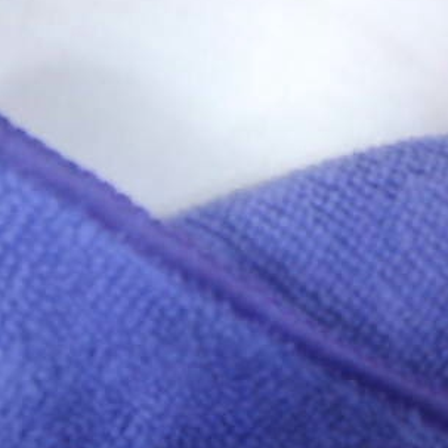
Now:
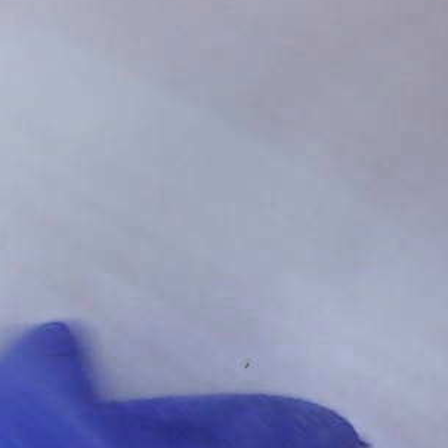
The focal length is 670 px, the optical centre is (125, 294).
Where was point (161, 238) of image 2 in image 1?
out of view
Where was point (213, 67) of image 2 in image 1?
out of view
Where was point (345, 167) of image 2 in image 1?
out of view
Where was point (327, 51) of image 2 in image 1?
out of view
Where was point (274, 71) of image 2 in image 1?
out of view
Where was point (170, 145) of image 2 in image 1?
out of view
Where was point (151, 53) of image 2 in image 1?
out of view
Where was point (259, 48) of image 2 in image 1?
out of view
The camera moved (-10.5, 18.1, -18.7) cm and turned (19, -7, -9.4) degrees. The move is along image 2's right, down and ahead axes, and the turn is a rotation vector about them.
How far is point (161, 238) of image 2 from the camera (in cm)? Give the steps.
In image 1: out of view, so can't triangulate
Depth ≈ 24.6 cm
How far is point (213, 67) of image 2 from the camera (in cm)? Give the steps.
In image 1: out of view, so can't triangulate
Depth ≈ 26.0 cm
